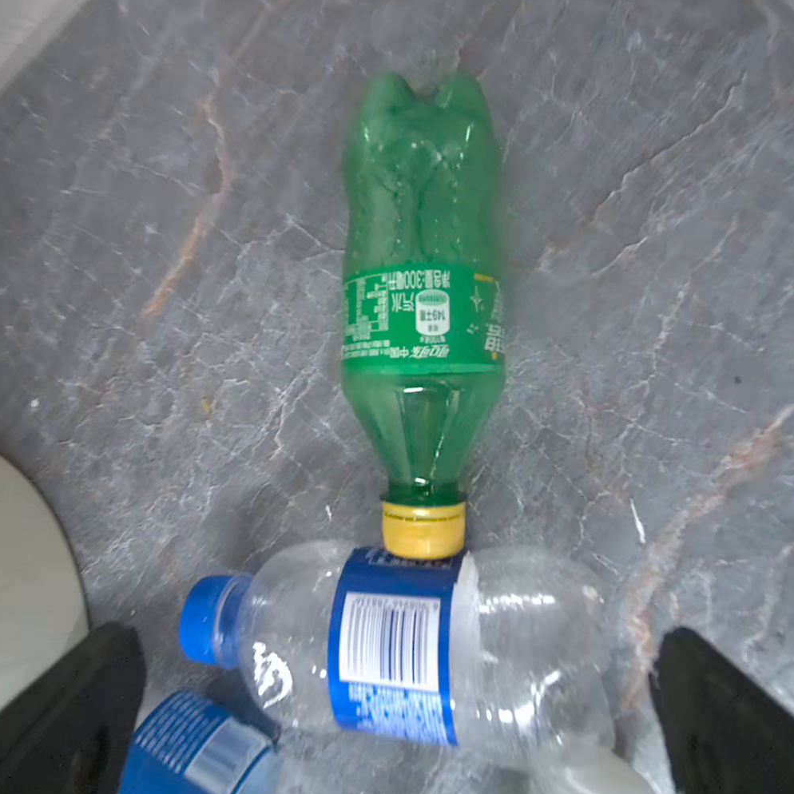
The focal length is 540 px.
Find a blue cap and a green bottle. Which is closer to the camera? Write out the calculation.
Blue cap: at (209, 617), depth: about 20.7 cm
Green bottle: at (422, 355), depth: about 17.5 cm
Compare the depths: 17.5 < 20.7
Closer to the camera: green bottle
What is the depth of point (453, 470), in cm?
19.1
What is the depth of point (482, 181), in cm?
19.0
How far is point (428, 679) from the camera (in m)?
0.17
